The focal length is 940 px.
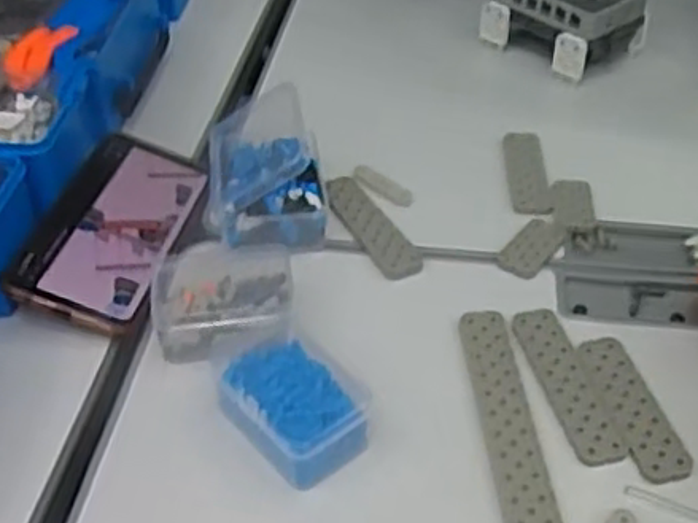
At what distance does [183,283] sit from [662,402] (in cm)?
26.0

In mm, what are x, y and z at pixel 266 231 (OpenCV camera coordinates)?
(-49, -18, 552)

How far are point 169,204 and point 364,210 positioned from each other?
12.2cm

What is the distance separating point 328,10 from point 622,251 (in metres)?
0.38

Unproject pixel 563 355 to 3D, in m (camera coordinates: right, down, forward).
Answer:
(0.113, 0.049, 0.494)

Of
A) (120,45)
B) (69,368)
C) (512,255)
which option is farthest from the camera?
(120,45)

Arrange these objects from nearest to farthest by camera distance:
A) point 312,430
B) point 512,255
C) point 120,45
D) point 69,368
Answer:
point 312,430, point 69,368, point 512,255, point 120,45

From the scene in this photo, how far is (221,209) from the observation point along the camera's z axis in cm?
56.4

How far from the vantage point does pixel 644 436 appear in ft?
1.49

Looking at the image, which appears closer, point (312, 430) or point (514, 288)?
point (312, 430)

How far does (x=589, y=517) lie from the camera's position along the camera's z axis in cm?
42.2

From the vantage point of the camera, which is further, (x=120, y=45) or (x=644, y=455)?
(x=120, y=45)

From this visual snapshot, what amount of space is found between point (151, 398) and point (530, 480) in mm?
192

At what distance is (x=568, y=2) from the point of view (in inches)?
27.73

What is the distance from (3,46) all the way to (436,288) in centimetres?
34.3

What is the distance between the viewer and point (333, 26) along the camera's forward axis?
800mm

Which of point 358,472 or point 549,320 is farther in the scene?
point 549,320

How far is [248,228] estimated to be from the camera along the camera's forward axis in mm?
553

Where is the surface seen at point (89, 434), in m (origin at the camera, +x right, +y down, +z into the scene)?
(-0.126, 0.084, 0.461)

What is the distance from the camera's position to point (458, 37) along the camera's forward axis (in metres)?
0.79

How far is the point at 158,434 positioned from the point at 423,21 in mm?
477

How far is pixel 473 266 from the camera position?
0.55m

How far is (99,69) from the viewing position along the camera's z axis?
2.057ft
